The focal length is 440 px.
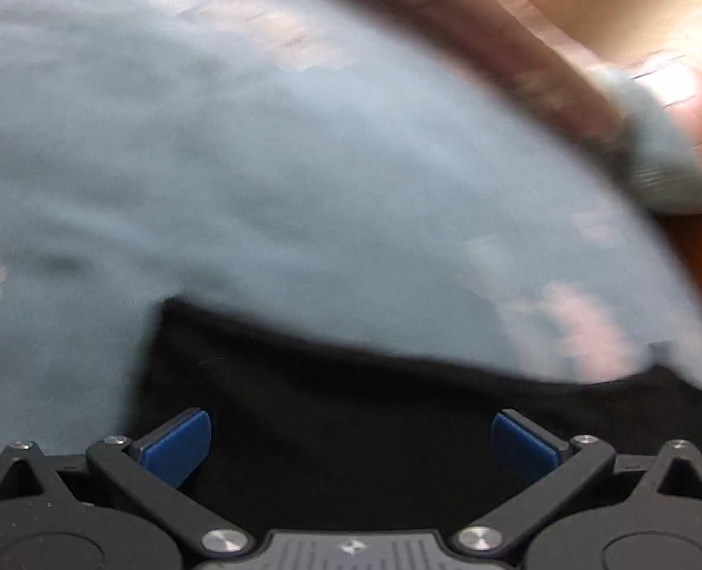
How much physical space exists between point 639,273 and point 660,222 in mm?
665

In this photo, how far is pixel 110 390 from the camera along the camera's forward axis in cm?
14.1

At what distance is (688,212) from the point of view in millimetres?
1022

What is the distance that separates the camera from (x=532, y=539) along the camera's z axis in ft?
0.202

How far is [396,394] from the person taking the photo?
0.205 m

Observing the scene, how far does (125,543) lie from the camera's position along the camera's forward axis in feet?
0.174

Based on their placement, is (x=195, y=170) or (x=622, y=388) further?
(x=622, y=388)

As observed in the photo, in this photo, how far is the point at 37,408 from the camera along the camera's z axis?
0.396 ft

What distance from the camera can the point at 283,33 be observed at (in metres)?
0.431

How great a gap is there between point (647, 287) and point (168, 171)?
2.589 ft

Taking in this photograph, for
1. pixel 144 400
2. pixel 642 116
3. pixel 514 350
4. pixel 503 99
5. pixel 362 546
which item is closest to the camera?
pixel 362 546

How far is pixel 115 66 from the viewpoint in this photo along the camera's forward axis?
0.811 feet

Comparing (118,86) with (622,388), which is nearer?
(118,86)

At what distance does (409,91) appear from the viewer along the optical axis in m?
0.524

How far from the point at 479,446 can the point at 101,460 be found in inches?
7.48

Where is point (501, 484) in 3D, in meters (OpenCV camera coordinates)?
(0.082, 0.107, 0.208)

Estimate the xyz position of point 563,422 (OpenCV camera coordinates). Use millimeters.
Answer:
(147, 93, 264)

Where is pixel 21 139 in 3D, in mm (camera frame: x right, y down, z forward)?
(-176, -81, 174)

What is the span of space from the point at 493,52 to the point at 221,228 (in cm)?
96.6

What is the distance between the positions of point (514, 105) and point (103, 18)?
89.0cm

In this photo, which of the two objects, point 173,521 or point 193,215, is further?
point 193,215

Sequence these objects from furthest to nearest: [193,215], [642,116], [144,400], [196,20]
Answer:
[642,116] > [196,20] > [193,215] > [144,400]

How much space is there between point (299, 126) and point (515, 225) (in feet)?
0.836
